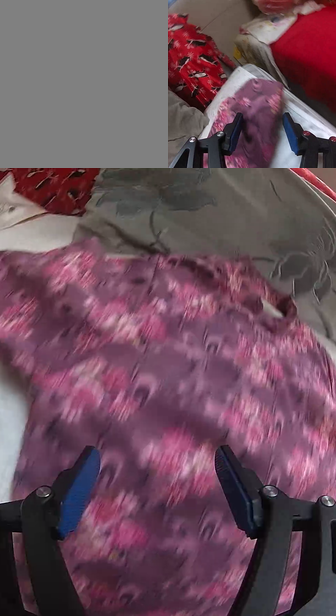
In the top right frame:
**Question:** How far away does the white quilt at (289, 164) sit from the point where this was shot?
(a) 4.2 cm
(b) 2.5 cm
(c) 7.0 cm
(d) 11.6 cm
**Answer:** (c)

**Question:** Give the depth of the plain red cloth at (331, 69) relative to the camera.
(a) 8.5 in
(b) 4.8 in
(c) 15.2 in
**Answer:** (b)

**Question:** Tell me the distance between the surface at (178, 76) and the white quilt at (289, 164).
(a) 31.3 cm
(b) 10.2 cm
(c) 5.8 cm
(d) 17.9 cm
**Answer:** (a)

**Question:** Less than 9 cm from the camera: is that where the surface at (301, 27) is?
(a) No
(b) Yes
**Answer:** (a)

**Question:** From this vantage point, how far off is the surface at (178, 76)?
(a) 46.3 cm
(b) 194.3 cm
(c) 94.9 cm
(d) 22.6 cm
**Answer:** (d)

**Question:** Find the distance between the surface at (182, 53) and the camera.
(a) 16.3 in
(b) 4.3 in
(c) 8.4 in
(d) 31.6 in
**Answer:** (c)

